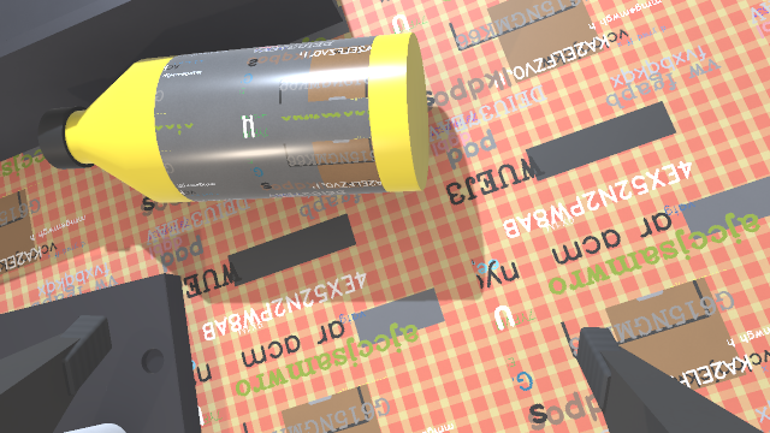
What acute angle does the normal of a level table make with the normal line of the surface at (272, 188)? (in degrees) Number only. 77
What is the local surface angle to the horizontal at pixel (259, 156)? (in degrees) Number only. 43
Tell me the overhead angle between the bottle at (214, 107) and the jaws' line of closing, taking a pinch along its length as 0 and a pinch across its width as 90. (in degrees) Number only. 2
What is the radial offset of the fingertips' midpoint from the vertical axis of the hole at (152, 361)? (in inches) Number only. 5.4
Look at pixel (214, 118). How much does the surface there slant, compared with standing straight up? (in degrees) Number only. 77
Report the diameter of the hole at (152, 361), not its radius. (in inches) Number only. 0.5
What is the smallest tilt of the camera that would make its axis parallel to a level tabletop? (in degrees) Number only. 74
